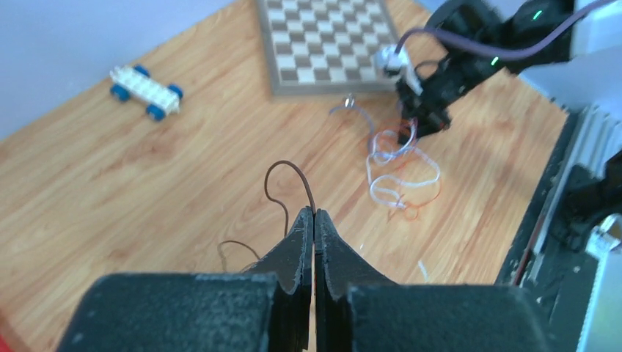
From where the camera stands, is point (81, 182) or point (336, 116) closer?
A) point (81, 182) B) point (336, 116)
A
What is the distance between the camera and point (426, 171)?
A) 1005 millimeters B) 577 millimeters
B
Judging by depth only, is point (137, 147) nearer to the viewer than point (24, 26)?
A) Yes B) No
B
